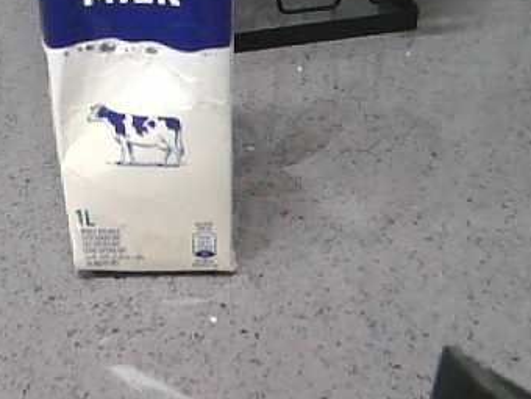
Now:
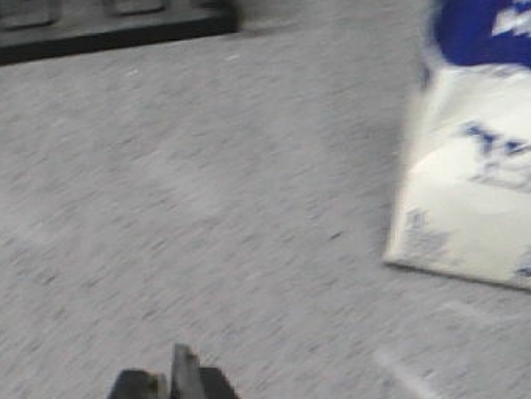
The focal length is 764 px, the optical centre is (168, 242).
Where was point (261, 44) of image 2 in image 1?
[442, 41]
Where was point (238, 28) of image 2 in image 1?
[416, 26]
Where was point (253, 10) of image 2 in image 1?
[433, 8]
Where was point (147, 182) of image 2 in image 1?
[318, 174]
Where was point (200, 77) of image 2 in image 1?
[374, 73]
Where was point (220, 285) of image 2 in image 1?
[403, 281]
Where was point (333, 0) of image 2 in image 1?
out of view
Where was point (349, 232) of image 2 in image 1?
out of view
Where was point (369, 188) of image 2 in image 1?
out of view
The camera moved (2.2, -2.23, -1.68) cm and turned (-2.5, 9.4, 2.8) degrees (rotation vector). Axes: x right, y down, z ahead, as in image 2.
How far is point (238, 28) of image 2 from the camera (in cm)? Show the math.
Match in image 1: (416, 26)
Lens distortion: small
With the camera's turn undone = (416, 26) rotated by (2.5, -9.4, -2.8) degrees = (274, -10)
Disparity in y = -10 - 28 = -38 px
Pixels from centre = -10 - 242 = -252 px
Depth = (focal length × move down - pixels from centre × move ahead) / disparity = (764 × (-2.23) - (-252) × (-1.68)) / (-38) = (-1703.72 - 423.36) / (-38) = -2127.08 / (-38) = 56.0 cm
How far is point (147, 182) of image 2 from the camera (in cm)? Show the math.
Match in image 1: (318, 174)
Lens distortion: small
With the camera's turn undone = (318, 174) rotated by (2.5, -9.4, -2.8) degrees = (187, 138)
Disparity in y = 138 - 182 = -44 px
Pixels from centre = 138 - 242 = -104 px
Depth = (focal length × move down - pixels from centre × move ahead) / disparity = (764 × (-2.23) - (-104) × (-1.68)) / (-44) = (-1703.72 - 174.72) / (-44) = -1878.44 / (-44) = 42.7 cm
